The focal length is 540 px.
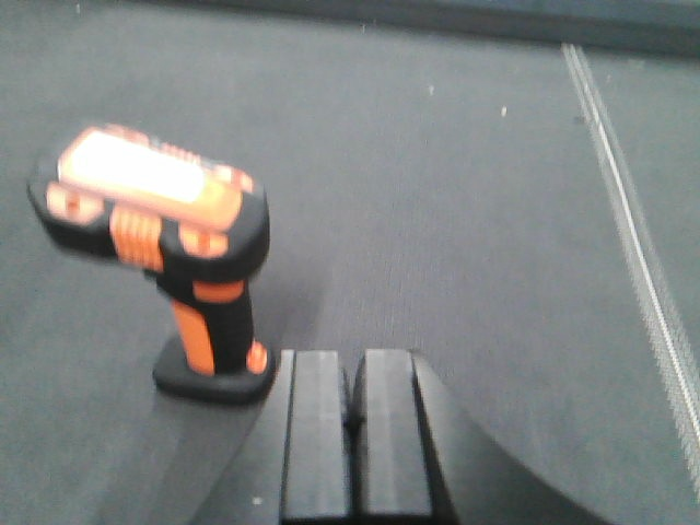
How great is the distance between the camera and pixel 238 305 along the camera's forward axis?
11.82 inches

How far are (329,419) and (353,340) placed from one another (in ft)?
1.012

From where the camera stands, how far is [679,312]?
42.8 cm

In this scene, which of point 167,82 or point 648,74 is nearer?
point 167,82

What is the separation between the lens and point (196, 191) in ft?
0.839

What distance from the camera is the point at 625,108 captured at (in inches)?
25.53

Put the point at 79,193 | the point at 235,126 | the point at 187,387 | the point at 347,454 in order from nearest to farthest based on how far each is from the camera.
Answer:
1. the point at 347,454
2. the point at 79,193
3. the point at 187,387
4. the point at 235,126

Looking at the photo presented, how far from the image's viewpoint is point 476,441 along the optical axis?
3.28 inches

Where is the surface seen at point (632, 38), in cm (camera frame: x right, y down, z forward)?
(38.9, -28.2, 75.3)

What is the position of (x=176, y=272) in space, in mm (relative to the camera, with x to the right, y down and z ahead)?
(-80, 13, 251)

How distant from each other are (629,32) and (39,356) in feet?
2.595

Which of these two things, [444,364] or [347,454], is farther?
[444,364]

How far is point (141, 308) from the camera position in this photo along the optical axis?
1.343 ft

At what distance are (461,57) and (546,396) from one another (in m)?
0.512

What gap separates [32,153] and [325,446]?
570 millimetres

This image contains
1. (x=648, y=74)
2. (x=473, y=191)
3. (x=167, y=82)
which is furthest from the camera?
(x=648, y=74)

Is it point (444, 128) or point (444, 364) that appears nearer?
point (444, 364)

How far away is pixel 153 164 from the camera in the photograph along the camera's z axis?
258 millimetres

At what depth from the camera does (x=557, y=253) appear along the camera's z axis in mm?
470

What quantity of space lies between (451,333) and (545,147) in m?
0.283

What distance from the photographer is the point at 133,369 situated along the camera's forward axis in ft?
1.220

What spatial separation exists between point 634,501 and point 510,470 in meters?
0.311

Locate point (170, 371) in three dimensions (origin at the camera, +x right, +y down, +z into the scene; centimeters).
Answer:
(-11.4, 8.1, 34.5)
